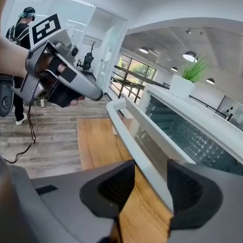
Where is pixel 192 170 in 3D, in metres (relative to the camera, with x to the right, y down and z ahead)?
(0.057, 0.045, 0.060)

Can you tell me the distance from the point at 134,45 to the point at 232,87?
5.940m

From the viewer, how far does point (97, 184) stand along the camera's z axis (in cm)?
6.5

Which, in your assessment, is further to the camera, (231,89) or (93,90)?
(231,89)

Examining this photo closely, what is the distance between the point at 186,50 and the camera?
2956 millimetres

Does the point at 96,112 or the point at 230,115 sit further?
the point at 230,115

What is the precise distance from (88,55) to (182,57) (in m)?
4.911

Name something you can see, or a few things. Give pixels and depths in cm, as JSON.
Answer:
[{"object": "handle bar", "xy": [131, 142], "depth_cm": 13.3}]

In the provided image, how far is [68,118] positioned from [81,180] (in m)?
1.831

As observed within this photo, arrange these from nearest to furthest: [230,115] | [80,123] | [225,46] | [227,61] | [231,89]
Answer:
1. [80,123]
2. [225,46]
3. [227,61]
4. [231,89]
5. [230,115]

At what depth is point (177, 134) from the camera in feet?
1.363

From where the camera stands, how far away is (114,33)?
2.360m

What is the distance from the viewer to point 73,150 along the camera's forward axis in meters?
1.198

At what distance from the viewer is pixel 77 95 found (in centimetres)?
18.2

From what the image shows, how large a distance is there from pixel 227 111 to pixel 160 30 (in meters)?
5.741

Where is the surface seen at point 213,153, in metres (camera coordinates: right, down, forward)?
(0.363, 0.146, 0.254)

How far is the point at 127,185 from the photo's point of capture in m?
0.098

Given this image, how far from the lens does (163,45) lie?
3587 mm
